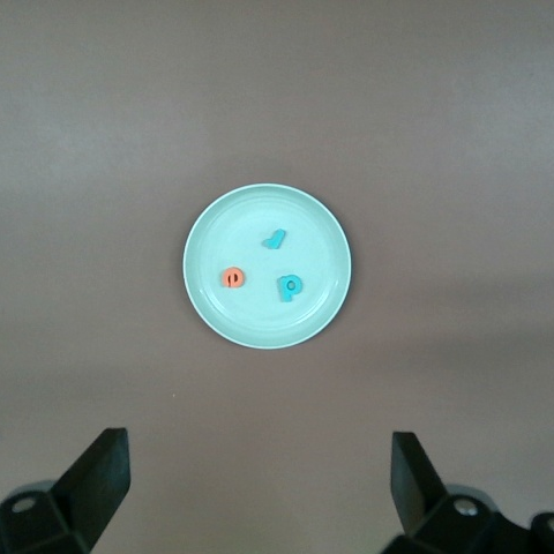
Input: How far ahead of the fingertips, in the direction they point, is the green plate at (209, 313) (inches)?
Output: That'd be 15.2 in.
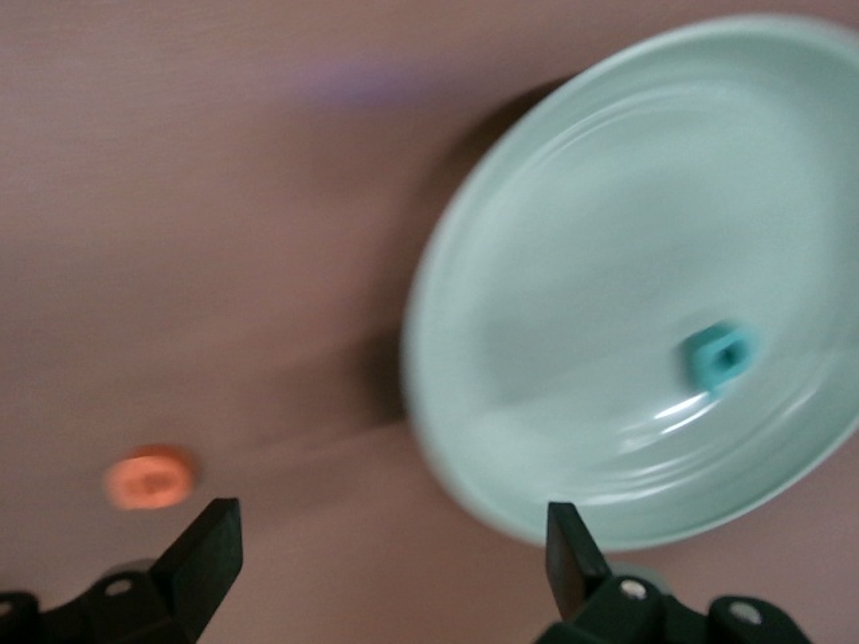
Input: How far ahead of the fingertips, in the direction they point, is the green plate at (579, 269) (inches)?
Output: That'd be 1.3 in.
